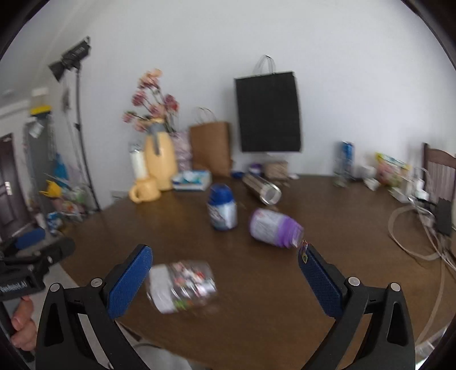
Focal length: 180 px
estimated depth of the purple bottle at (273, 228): 314 millimeters
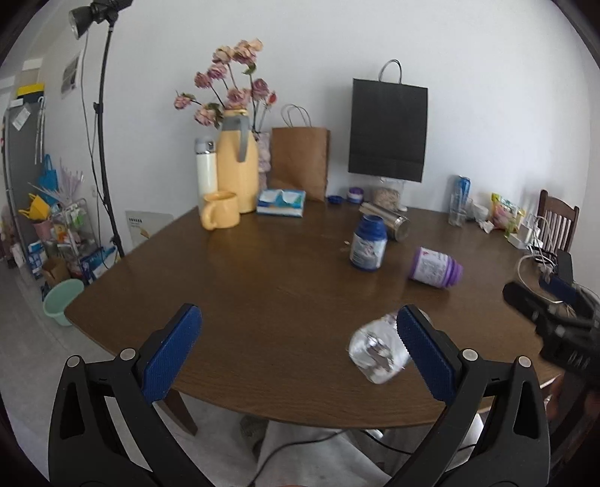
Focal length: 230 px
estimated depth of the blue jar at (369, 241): 399 millimeters
